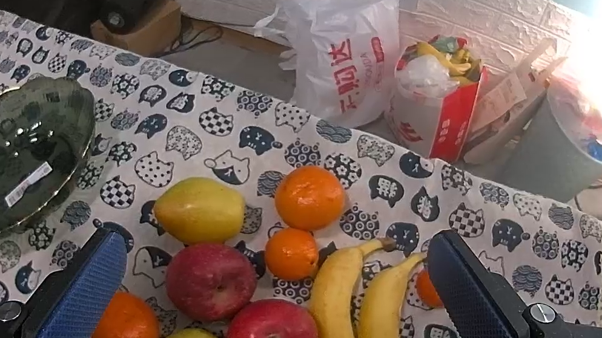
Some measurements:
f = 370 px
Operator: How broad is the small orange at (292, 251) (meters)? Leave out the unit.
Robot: 0.048
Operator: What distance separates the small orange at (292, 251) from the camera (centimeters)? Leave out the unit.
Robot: 31.3
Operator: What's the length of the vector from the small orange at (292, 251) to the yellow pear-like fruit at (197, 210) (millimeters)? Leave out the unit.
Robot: 89
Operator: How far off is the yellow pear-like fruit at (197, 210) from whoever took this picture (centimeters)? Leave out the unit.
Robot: 31.4
